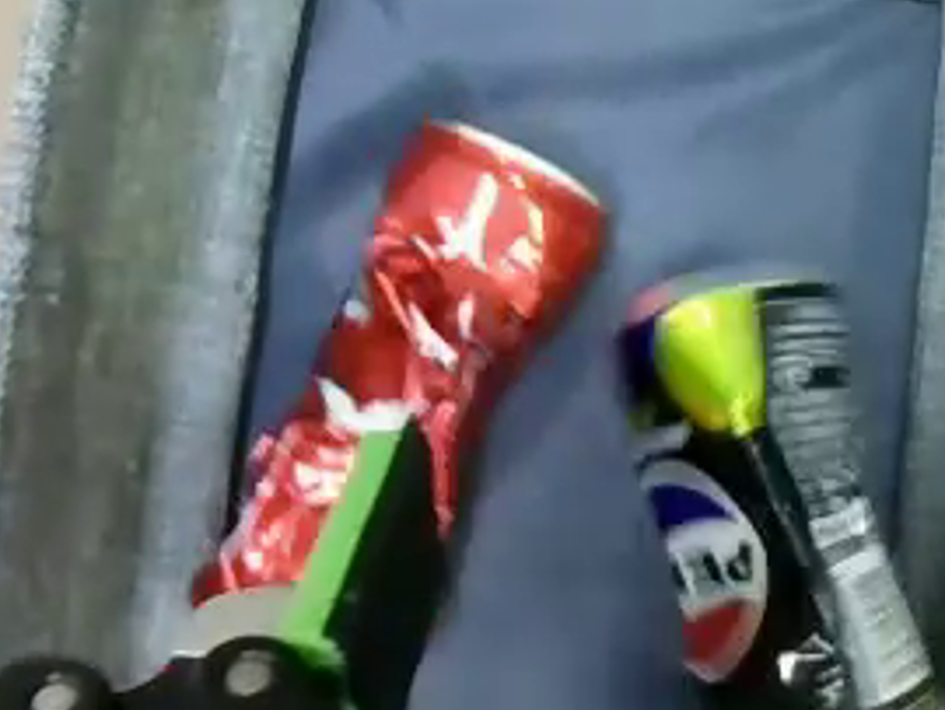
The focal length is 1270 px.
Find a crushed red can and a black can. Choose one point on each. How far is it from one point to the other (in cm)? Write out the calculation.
Crushed red can: at (414, 351), depth ≈ 26.1 cm
Black can: at (778, 529), depth ≈ 25.4 cm
Offset across the image ≈ 8.4 cm
Depth offset = 26.1 − 25.4 = 0.7 cm
Total distance = √(offset across the image² + depth offset²) = √(8.4² + 0.7²) = 8.4 cm
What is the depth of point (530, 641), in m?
0.295
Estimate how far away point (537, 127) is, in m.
0.318
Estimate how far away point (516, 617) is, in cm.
29.6
